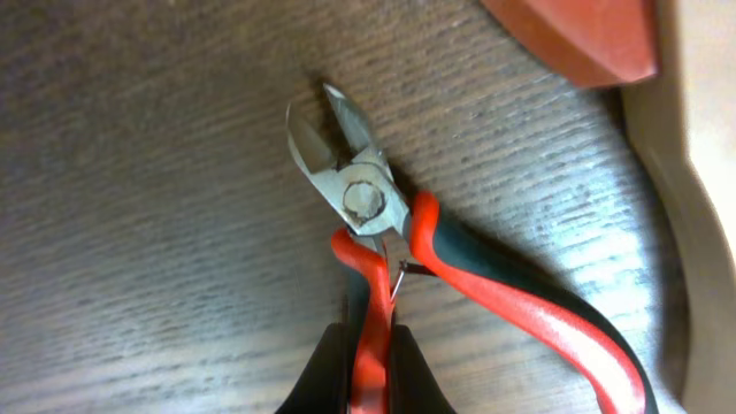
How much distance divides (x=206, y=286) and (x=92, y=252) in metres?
0.030

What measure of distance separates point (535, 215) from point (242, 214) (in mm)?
68

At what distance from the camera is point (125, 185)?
8.6 cm

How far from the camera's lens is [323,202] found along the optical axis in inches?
3.38

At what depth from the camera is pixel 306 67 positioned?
0.245 ft

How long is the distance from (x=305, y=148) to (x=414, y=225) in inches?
1.10

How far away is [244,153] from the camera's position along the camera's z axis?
8.2 centimetres

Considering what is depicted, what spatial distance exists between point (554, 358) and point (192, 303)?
0.099 metres

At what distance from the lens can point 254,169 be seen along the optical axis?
8.3 cm

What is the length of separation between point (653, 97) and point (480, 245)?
4.2 centimetres

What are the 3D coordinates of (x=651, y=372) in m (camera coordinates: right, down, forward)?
(0.079, 0.046, 0.102)

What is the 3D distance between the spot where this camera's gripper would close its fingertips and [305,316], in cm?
1.7

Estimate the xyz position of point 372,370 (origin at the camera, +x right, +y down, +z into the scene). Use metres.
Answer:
(0.002, 0.037, 0.084)

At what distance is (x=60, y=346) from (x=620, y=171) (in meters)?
0.154

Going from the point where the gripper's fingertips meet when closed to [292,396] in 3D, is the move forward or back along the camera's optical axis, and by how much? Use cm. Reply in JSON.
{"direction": "back", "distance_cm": 3.4}

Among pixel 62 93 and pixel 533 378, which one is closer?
pixel 62 93

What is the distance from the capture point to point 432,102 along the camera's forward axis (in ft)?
0.251

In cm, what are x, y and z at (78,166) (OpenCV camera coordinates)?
(-6.6, -0.9, 8.5)

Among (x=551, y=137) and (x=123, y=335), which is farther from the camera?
(x=123, y=335)

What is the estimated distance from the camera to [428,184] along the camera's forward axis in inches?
3.28

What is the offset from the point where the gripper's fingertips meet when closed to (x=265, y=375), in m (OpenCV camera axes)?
(-0.029, 0.014, 0.013)

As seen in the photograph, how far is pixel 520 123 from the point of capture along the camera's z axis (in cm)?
7.8

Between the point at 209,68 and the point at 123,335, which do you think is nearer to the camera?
the point at 209,68

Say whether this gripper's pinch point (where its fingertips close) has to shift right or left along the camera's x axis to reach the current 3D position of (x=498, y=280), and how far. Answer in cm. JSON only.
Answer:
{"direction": "right", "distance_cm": 2.9}

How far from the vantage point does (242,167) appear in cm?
8.3
